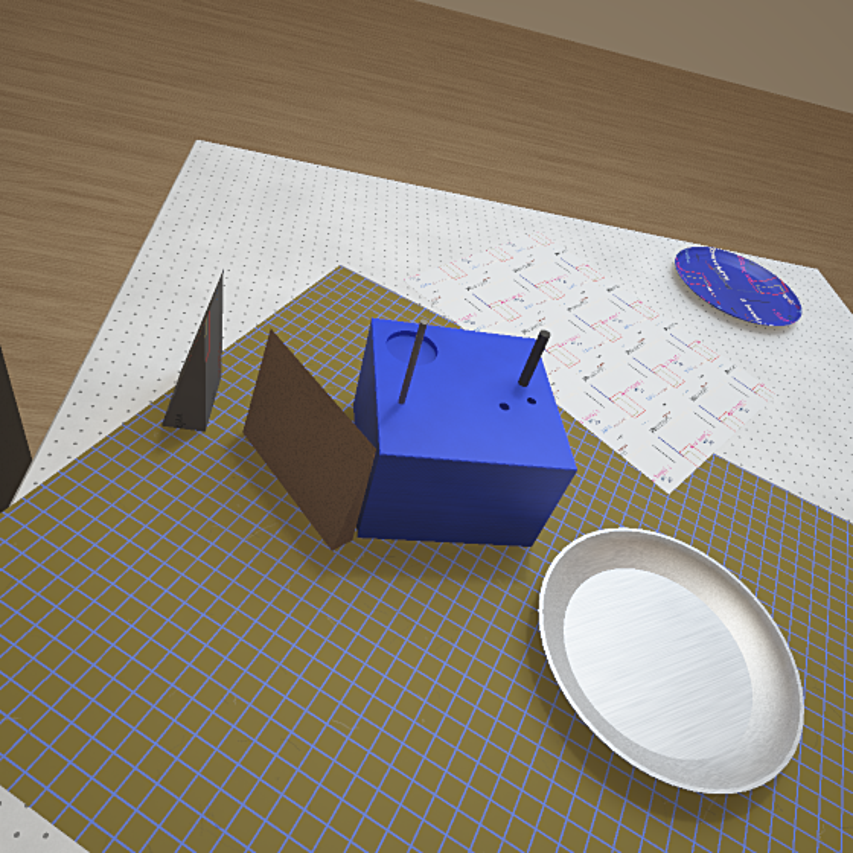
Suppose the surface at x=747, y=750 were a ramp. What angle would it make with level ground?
29°
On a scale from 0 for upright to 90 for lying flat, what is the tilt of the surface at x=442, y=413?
90°
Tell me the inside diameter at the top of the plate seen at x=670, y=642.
0.155 metres
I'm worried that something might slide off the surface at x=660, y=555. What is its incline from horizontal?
36°
